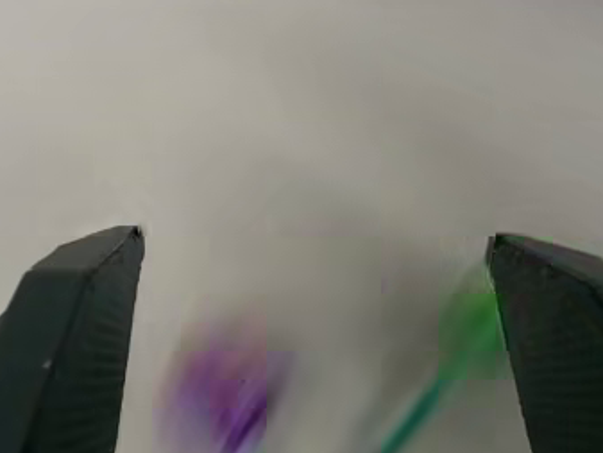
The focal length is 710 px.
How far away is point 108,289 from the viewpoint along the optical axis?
0.265ft

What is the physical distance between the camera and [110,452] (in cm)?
8.0

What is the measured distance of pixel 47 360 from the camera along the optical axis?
0.064 metres

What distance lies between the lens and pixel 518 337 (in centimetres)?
9.6

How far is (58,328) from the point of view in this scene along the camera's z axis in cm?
6.7

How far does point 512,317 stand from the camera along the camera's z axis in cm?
9.9

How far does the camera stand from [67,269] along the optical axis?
0.252ft

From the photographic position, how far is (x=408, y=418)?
0.522ft
